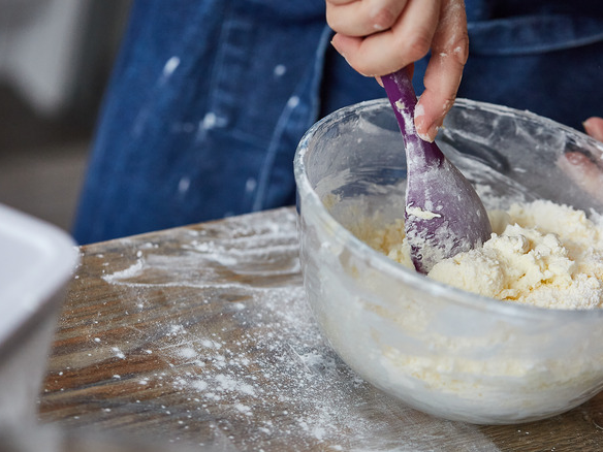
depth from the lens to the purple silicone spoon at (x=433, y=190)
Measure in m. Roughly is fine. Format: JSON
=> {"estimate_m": 0.67}
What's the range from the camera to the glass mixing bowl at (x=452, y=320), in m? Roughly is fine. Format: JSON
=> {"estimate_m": 0.57}
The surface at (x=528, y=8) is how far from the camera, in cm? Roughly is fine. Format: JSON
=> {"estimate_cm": 79}
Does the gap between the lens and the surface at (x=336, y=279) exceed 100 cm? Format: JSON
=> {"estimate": false}
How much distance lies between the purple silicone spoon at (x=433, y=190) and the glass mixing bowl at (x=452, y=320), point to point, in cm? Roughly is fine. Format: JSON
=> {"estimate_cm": 12}
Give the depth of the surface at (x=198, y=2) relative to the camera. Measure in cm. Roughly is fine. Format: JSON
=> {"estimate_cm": 87}
